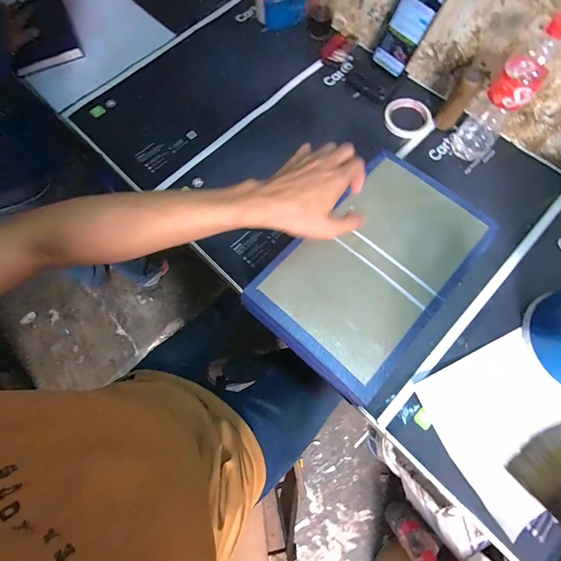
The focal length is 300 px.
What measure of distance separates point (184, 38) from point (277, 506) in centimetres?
108.2

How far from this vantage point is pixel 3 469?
0.221m

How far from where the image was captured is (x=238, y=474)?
17.93 inches

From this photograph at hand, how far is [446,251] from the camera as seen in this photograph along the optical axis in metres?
0.420

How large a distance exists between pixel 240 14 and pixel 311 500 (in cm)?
159.4

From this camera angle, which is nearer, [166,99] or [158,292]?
[166,99]

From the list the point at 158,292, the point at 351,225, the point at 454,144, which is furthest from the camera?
the point at 158,292

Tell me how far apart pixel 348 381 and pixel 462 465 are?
0.810 feet

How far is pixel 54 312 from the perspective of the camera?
1.348m

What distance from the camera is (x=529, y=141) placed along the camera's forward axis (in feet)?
2.057

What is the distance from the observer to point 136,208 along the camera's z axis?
0.946 ft

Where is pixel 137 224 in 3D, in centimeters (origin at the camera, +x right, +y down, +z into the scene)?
(-14.2, -5.5, 29.4)

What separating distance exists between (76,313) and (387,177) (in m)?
1.458

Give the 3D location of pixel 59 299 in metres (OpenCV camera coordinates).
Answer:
(-1.011, 0.086, 1.351)

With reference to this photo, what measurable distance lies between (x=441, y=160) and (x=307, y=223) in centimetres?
47.6

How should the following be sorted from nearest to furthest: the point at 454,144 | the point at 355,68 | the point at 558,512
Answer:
the point at 558,512 → the point at 454,144 → the point at 355,68

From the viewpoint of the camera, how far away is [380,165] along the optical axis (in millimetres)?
471

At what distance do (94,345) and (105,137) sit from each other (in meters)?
1.016

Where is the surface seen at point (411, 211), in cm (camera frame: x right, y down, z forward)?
(19.4, -10.2, 43.9)

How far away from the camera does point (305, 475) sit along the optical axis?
114.9 centimetres

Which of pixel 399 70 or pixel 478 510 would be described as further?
pixel 399 70

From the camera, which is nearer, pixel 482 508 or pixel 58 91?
pixel 482 508

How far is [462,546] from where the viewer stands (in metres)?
0.761
